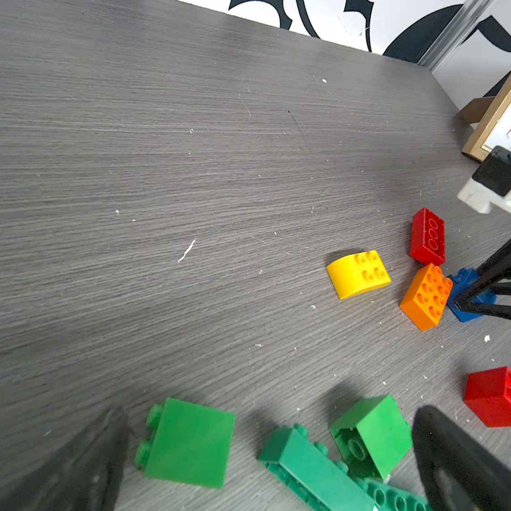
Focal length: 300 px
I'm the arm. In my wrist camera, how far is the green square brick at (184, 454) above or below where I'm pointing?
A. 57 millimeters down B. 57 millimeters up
A.

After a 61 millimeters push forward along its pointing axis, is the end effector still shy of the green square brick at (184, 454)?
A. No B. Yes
A.

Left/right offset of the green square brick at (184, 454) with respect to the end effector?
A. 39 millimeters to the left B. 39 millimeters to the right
A.

